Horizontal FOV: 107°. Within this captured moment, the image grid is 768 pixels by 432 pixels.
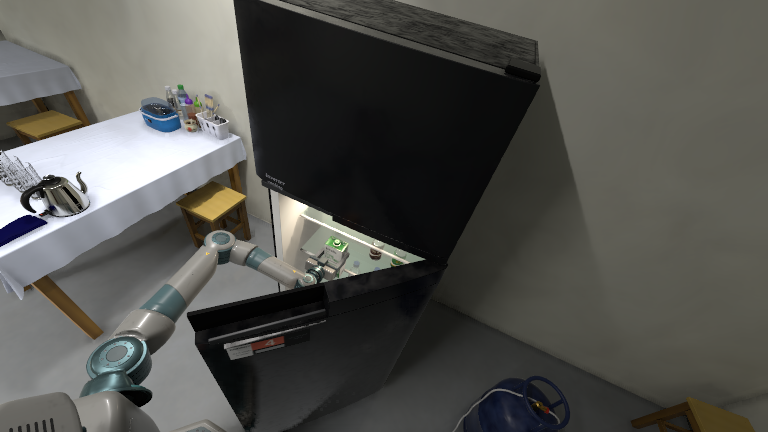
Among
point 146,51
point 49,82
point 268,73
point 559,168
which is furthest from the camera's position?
point 49,82

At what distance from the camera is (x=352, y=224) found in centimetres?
89.6

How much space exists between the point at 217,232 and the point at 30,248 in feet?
2.603

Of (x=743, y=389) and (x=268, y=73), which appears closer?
(x=268, y=73)

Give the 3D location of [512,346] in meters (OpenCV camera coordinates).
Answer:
(0.892, 0.906, 2.006)

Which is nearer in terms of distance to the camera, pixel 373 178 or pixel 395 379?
pixel 373 178

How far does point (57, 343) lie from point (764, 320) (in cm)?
349.2

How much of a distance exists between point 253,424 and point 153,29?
2203mm

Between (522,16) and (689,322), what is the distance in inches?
67.27

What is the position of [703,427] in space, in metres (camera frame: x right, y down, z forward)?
(1.556, 1.030, 1.407)

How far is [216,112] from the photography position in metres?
1.914

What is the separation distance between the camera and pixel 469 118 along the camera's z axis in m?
0.589

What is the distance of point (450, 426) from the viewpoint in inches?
62.46

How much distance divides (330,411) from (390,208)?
4.117 feet

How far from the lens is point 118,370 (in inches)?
26.01

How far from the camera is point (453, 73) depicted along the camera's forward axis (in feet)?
1.803

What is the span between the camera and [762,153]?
100.9 centimetres

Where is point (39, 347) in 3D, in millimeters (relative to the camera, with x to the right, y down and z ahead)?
(-1792, 684, 1504)

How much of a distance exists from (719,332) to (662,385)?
0.579 metres

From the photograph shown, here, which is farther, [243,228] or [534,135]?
[243,228]

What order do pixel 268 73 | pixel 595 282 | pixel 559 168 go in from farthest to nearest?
pixel 595 282
pixel 559 168
pixel 268 73

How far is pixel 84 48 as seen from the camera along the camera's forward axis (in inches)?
80.82

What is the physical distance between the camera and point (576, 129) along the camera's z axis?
1182 mm
